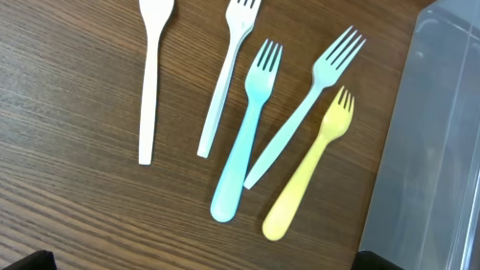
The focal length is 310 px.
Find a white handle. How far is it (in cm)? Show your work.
Position in the image: (217, 102)
Endpoints: (199, 155), (238, 34)
Size in pixels = sqrt((238 - 199)**2 + (155 - 34)**2) = 127 px
Physical size ~ 11.1 cm
Depth = focal length * physical size / size in pixels = 310 * 11.1 / 127 = 27.1 cm
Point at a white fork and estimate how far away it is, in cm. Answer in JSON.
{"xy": [158, 15], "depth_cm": 24.7}
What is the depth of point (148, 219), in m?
0.246
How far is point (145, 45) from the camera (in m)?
0.254
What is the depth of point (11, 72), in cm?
22.8
